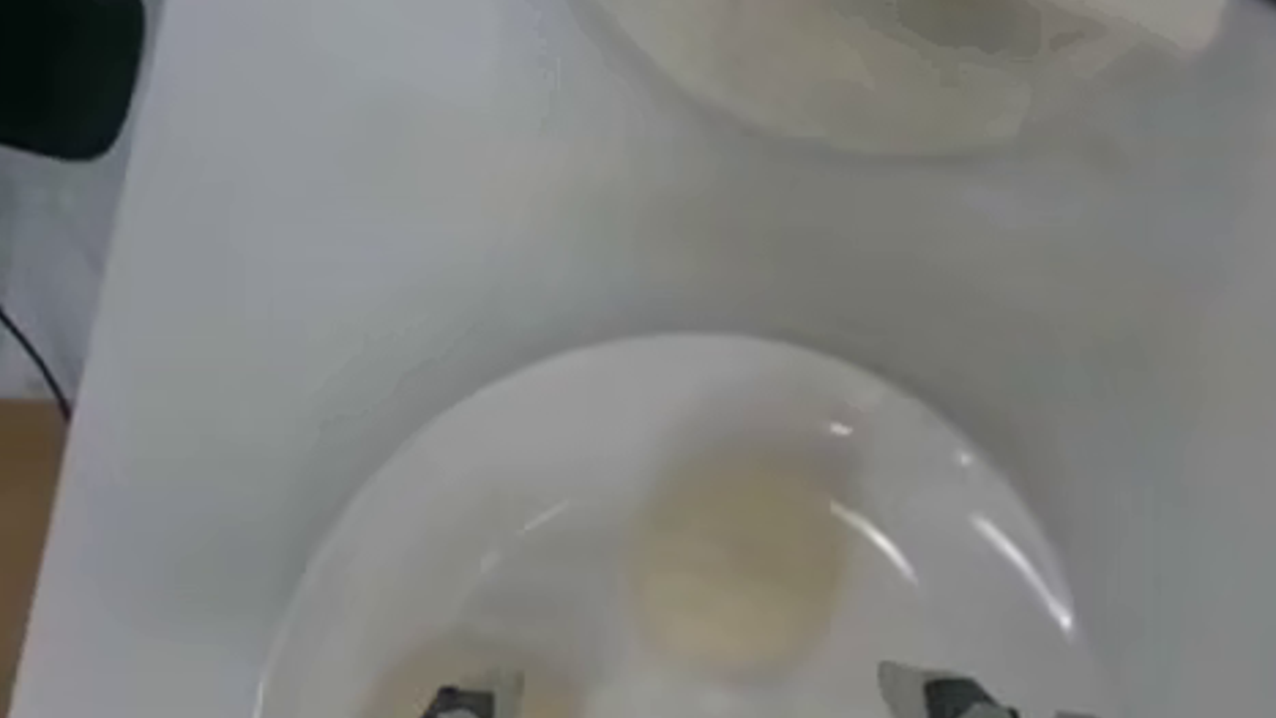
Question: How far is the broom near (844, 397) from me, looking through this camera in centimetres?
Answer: I can't answer that: there isn't a broom in the photo.

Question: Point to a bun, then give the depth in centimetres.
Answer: (730, 563), 34.9 cm

